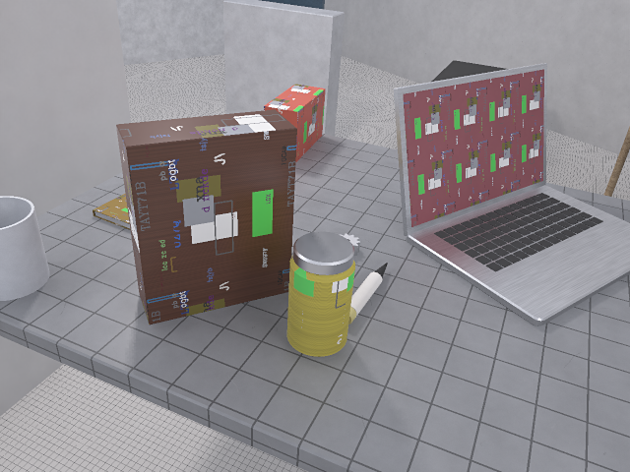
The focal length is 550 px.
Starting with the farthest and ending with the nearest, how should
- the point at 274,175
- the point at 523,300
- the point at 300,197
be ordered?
the point at 300,197 → the point at 523,300 → the point at 274,175

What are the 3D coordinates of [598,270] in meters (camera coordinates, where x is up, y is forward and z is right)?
(-0.047, 0.733, 0.380)

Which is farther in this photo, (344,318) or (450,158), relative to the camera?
(450,158)

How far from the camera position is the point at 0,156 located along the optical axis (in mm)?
1051

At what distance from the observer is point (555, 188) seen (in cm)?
97.6

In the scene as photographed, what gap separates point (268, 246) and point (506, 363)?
0.951 ft

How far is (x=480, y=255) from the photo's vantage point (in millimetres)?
749

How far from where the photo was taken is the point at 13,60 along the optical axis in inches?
40.25

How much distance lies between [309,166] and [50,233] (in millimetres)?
445

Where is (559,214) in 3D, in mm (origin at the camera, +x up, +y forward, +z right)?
(33, 862, 385)

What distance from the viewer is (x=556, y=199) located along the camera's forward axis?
2.992ft

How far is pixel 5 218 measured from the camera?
66.0 cm

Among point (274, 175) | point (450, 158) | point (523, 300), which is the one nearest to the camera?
point (274, 175)

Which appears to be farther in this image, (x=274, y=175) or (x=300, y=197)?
(x=300, y=197)

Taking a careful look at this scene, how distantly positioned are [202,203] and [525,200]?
1.882ft

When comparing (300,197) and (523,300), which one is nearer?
(523,300)

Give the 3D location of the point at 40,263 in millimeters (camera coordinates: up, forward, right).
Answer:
(-32, 645, -323)

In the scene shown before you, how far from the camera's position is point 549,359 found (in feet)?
1.963

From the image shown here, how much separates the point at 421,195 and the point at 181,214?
0.371m

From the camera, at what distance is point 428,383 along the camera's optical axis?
1.831ft

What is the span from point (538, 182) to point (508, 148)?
111 mm

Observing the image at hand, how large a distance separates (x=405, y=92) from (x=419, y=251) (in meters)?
0.218

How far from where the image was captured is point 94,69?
1209mm
